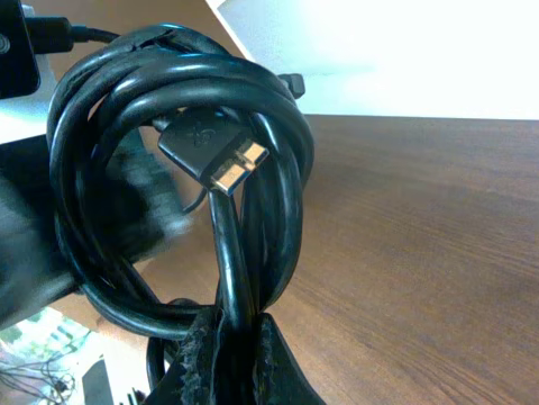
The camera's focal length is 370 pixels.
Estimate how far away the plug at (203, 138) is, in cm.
9.2
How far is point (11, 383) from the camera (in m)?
2.215
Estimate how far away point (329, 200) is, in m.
0.716
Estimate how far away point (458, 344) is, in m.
0.406
